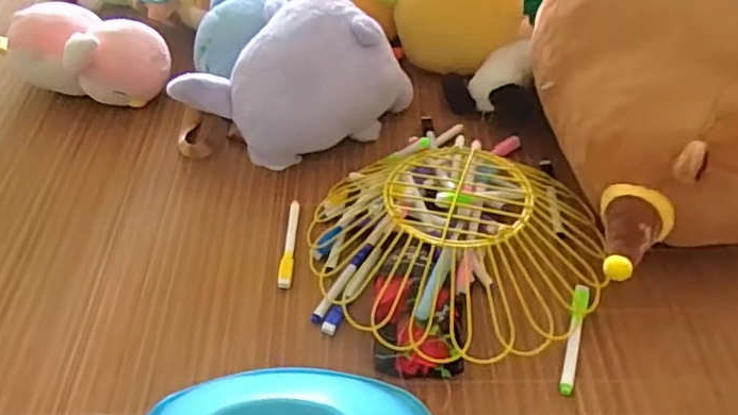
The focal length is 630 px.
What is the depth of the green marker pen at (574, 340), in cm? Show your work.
Edge pixels: (583, 285), (566, 396)
Actual size parallel to the image plane ≈ 9.9 cm
Size in the image = √((583 − 566)² + (396 − 285)²) = 112 px
Distance = focal length × actual size / size in the image = 630 × 9.9 / 112 = 55.7 cm
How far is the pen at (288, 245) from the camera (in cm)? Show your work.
Edge pixels: (293, 200), (283, 289)
Actual size parallel to the image plane ≈ 9.3 cm
Size in the image = √((293 − 283)² + (289 − 200)²) = 90 px
Distance = focal length × actual size / size in the image = 630 × 9.3 / 90 = 65.1 cm
